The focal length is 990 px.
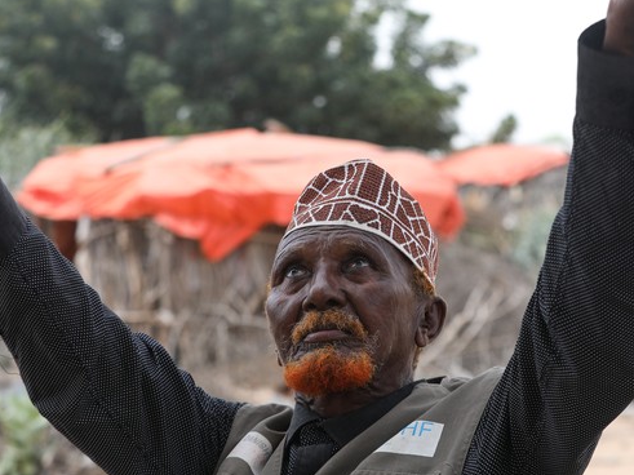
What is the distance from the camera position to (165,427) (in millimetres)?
2054

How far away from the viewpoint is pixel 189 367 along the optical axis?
888 centimetres

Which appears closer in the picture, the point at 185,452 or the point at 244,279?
the point at 185,452

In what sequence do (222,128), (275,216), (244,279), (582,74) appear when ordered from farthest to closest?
(222,128)
(244,279)
(275,216)
(582,74)

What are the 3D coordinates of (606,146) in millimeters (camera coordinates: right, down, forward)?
(415, -130, 1426)

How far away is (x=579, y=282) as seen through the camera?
149 cm

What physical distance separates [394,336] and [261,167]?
611cm

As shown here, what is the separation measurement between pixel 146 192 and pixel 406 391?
5629 mm

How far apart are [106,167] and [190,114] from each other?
881 centimetres

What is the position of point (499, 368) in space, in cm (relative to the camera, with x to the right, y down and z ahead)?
(35, 25, 190)

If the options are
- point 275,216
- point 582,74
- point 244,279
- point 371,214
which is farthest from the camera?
point 244,279

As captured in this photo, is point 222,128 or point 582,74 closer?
point 582,74

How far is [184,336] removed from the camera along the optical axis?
29.1ft

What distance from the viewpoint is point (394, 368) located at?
199 centimetres

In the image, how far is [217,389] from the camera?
847 centimetres

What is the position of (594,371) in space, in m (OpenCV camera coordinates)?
(0.42, 0.20, 1.49)

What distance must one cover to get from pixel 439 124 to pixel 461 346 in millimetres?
9866

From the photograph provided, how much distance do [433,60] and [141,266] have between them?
40.6ft

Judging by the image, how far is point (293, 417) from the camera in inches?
79.5

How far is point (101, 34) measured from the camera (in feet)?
58.2

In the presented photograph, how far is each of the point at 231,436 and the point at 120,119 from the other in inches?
637

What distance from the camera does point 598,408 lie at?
59.5 inches

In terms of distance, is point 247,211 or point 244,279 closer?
point 247,211
